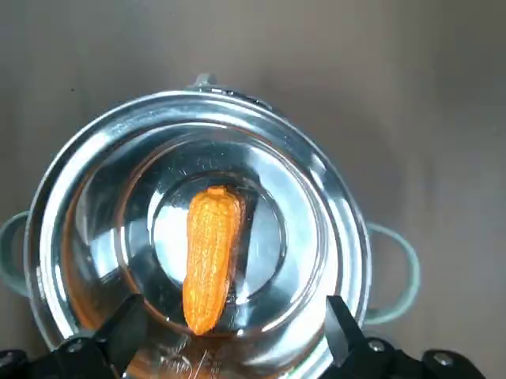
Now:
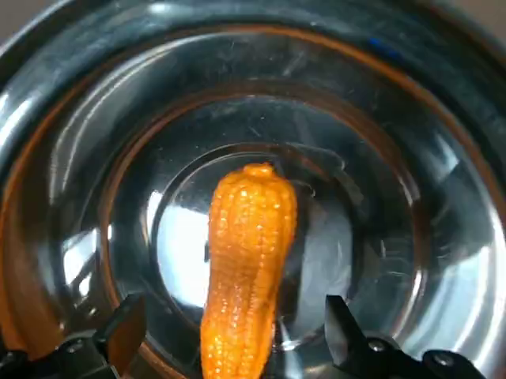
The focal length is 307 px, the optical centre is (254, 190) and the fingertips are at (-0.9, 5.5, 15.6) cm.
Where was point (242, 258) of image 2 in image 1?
[205, 243]
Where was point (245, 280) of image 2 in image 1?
[207, 256]
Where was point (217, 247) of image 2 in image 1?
[191, 237]
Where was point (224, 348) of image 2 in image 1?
[196, 297]
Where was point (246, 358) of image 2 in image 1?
[209, 303]
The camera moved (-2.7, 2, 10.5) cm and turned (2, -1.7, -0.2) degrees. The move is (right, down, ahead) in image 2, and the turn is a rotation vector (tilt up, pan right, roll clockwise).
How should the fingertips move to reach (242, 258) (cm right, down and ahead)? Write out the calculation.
Same point in image 1: (205, 243)
Lens distortion: small
Without the rotation = (205, 243) rotated by (-2, 1.7, 0.2) degrees = (214, 254)
Disparity in x = 214 - 242 = -28 px
Pixels from centre = 214 - 254 = -40 px
Depth = (focal length * move right - pixels from centre * move ahead) / disparity = (307 * (-2.7) - (-40) * 10.5) / (-28) = (-828.9 - (-420)) / (-28) = -408.9 / (-28) = 14.6 cm
Right of the camera = (x - centre x) * depth / focal length = (242 - 254) * 14.6 / 307 = -0.6 cm
Down from the camera = (y - centre y) * depth / focal length = (258 - 190) * 14.6 / 307 = 3.2 cm
Offset = (right, down, depth) - fingertips = (-0.6, 3.2, 14.6) - (-0.9, 5.5, 15.6) = (0.3, -2.3, -1.0) cm
Between the fingers? no
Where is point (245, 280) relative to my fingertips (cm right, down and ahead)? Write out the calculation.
Same point in image 1: (207, 256)
Lens distortion: small
Without the rotation = (207, 256) rotated by (-2, 1.7, 0.2) degrees = (216, 267)
Disparity in x = 216 - 245 = -29 px
Pixels from centre = 216 - 254 = -38 px
Depth = (focal length * move right - pixels from centre * move ahead) / disparity = (307 * (-2.7) - (-38) * 10.5) / (-29) = (-828.9 - (-399)) / (-29) = -429.9 / (-29) = 14.8 cm
Right of the camera = (x - centre x) * depth / focal length = (245 - 254) * 14.8 / 307 = -0.4 cm
Down from the camera = (y - centre y) * depth / focal length = (280 - 190) * 14.8 / 307 = 4.3 cm
Offset = (right, down, depth) - fingertips = (-0.4, 4.3, 14.8) - (-0.9, 5.5, 15.6) = (0.5, -1.2, -0.8) cm
Between the fingers? maybe
